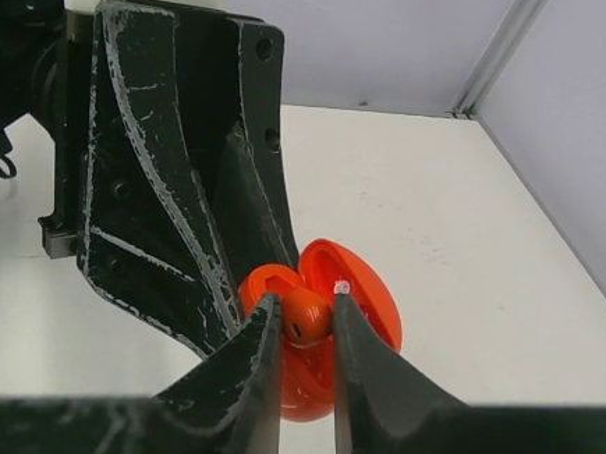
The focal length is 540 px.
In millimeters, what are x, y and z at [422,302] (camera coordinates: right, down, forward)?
(129, 82, 580)

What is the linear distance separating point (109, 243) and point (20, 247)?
1.080ft

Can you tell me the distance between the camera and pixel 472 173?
30.86 inches

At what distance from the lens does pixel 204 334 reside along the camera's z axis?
0.178 m

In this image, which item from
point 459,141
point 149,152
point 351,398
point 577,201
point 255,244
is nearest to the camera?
point 351,398

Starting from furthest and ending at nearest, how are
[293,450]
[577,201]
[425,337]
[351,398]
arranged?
[577,201] → [425,337] → [293,450] → [351,398]

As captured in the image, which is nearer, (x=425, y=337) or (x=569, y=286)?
(x=425, y=337)

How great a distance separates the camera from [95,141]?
181 millimetres

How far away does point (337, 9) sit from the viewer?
75.4cm

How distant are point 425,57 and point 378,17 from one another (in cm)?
12.4

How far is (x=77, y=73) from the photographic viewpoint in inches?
7.30

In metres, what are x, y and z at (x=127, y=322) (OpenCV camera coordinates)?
(-0.148, 0.081, 0.459)

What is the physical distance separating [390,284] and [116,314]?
282mm

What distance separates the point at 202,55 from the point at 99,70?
0.127 ft

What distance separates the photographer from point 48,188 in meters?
0.527

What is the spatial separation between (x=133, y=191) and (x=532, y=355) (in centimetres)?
51.7

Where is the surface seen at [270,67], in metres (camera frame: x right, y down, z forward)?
(-0.012, -0.059, 0.203)

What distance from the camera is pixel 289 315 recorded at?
0.508 feet

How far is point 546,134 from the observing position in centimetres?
80.3

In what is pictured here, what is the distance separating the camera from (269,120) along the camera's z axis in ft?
0.666

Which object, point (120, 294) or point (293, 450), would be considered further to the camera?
point (293, 450)

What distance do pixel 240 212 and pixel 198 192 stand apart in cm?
2.4

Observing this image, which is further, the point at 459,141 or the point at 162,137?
the point at 459,141
